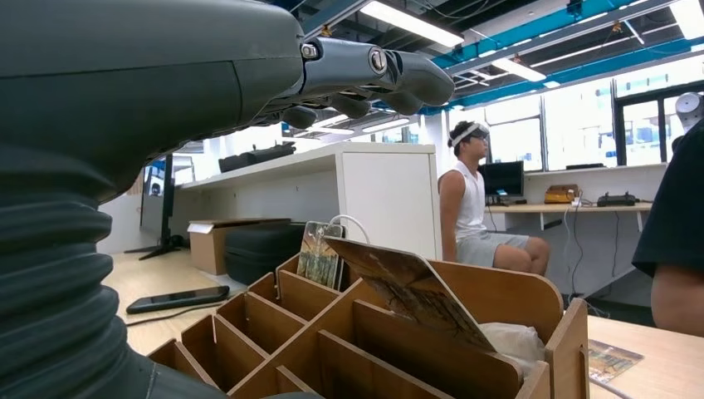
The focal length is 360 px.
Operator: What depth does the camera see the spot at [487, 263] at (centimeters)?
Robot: Around 189.1cm.
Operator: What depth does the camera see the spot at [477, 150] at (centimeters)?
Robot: Around 219.6cm.
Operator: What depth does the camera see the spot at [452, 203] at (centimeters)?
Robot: Around 206.9cm.
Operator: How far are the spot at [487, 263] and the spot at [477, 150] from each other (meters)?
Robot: Around 0.708m.
